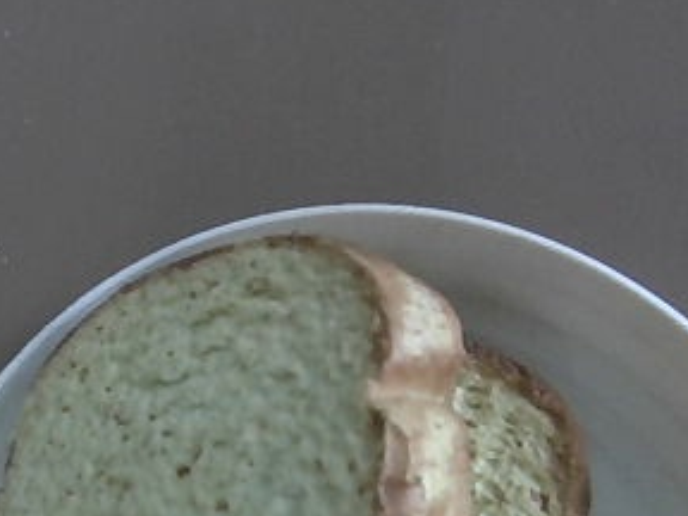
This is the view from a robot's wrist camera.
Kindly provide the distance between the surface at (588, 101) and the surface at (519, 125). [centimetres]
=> 1.5 centimetres
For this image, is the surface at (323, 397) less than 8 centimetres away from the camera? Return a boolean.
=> false
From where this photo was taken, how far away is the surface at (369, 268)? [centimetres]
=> 15.9 centimetres
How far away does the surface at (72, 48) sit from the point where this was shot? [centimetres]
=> 29.7 centimetres
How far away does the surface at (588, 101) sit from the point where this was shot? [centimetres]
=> 25.2 centimetres
